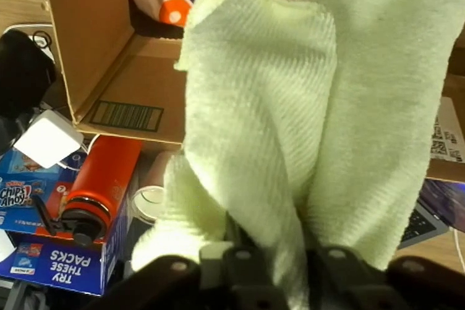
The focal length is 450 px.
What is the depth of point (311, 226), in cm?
15.3
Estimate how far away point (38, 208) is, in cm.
66.1
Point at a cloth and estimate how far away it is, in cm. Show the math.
Pixel: (315, 70)
Edges: (186, 90), (428, 152)
Apparent size = sqrt((428 - 186)**2 + (152 - 90)**2) = 250 px
True size ~ 8.7 cm
Distance = focal length * true size / apparent size = 450 * 8.7 / 250 = 15.7 cm
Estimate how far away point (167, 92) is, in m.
0.51
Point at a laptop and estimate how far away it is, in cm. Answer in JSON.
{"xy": [452, 213], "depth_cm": 82.0}
